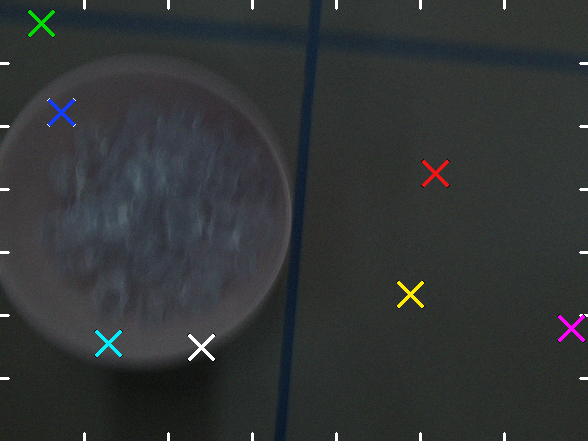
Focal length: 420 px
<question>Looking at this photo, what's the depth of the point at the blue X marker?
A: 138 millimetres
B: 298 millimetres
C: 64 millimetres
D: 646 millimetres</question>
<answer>B</answer>
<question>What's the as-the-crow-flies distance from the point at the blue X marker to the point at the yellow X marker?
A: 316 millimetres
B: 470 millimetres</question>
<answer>A</answer>
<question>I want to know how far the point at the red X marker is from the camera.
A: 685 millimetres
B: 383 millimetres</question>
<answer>B</answer>
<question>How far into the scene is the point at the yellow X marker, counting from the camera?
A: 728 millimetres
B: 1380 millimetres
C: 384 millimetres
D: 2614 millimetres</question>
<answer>C</answer>
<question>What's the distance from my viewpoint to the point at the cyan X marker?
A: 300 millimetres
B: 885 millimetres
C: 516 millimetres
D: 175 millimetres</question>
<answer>A</answer>
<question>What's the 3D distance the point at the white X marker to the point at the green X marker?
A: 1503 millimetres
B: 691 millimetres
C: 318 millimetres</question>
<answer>C</answer>
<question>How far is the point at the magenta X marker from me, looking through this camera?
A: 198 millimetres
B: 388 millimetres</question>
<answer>B</answer>
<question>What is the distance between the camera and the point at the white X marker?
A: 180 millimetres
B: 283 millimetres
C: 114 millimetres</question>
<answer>B</answer>
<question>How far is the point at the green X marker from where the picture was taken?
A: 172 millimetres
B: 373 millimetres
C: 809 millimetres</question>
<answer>B</answer>
